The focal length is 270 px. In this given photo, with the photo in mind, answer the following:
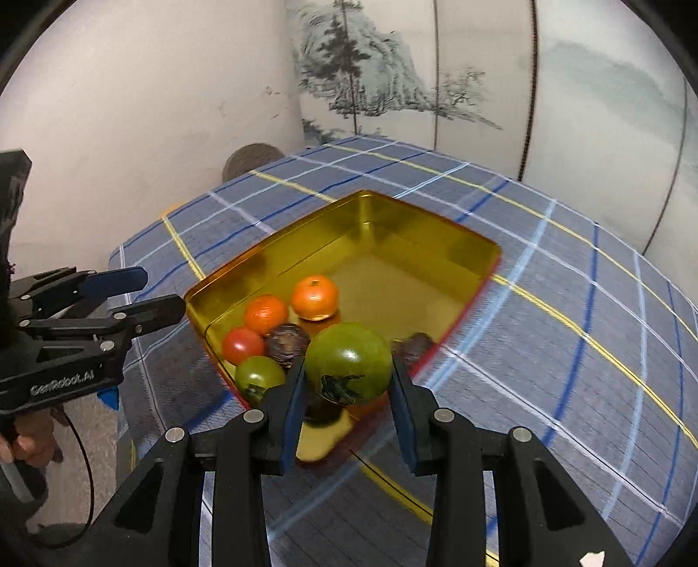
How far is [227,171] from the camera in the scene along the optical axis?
1383 mm

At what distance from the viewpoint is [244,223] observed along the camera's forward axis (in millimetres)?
365

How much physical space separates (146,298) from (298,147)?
1.752m

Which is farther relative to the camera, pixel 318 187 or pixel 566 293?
pixel 318 187

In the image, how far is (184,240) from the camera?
35.2cm

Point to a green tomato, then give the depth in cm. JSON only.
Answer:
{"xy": [348, 362], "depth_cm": 9.9}

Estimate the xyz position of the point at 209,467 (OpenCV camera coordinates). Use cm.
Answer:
(-4.3, 5.3, 6.3)

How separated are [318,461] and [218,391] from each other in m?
0.118

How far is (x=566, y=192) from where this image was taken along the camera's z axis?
565 millimetres

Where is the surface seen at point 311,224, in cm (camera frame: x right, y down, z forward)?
(-3.6, -7.5, 27.0)

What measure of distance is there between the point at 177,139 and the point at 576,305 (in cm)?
178.1

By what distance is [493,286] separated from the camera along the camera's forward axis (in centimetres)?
24.4

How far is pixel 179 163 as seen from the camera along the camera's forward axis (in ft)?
3.982

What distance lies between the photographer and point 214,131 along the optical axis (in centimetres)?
124.7

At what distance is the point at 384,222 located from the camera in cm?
30.6

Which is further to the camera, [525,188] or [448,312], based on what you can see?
[525,188]

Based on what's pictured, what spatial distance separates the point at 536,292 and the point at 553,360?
3.28 inches

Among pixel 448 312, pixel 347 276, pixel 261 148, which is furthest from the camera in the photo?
pixel 261 148
